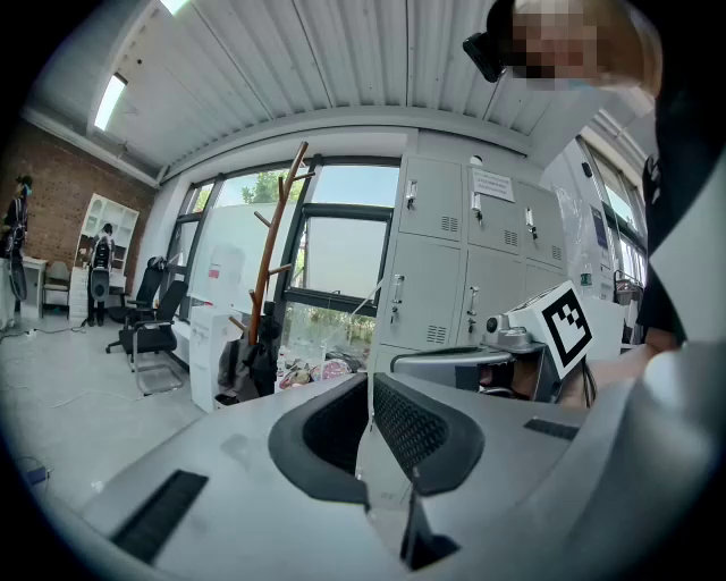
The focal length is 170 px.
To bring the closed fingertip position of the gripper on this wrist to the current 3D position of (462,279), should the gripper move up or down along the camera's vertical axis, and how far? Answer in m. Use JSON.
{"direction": "up", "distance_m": 0.094}

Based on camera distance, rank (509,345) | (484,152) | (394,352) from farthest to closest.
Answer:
1. (484,152)
2. (394,352)
3. (509,345)

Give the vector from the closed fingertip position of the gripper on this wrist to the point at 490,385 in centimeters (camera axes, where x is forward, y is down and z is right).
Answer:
(0.9, 3.0, 10.1)

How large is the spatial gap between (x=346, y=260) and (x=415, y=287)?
1031 millimetres

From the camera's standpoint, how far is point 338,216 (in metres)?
1.52

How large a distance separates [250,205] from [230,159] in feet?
2.58

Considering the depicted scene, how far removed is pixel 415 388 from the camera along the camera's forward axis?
0.08m

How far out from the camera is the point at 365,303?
53.40 inches

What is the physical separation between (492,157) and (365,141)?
1.19 meters

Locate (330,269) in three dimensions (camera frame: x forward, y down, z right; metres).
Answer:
(1.587, -0.196, -0.331)

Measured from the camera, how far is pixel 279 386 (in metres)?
1.03

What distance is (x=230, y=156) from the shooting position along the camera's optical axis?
149.9 centimetres

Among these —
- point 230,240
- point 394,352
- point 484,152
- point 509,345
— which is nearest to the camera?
point 509,345

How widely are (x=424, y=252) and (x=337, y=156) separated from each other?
5.602 ft

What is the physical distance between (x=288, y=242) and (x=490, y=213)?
1535 mm

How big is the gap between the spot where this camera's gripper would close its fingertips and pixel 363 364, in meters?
1.42

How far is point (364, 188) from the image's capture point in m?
1.57

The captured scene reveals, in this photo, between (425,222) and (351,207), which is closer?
(425,222)

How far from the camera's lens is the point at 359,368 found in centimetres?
130.5

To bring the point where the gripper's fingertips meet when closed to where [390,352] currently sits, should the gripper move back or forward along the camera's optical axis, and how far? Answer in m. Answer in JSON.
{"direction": "forward", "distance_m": 0.505}

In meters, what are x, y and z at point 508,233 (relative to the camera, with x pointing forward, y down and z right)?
(0.599, -0.249, 0.621)

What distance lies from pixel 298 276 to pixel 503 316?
5.554ft

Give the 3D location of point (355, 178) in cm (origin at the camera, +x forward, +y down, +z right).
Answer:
(159.7, -116.1, -10.6)

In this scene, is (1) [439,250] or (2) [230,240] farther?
(2) [230,240]

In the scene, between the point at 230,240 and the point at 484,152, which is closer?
the point at 484,152

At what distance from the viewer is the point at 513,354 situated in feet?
0.37

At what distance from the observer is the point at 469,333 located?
1.903 feet
